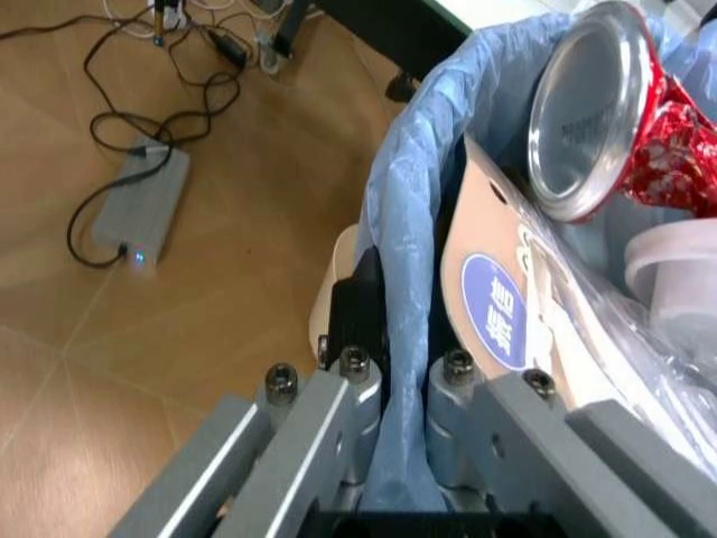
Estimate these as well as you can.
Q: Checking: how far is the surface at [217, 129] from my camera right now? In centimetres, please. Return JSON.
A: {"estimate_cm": 110.5}
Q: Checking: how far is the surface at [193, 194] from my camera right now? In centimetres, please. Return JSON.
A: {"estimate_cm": 98.2}
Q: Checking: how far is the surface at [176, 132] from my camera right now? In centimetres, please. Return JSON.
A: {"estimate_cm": 103.3}
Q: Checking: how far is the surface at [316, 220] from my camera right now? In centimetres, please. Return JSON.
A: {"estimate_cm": 112.9}
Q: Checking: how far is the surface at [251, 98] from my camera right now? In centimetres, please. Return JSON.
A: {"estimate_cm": 121.8}
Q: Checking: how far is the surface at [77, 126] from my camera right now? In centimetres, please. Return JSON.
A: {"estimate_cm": 91.6}
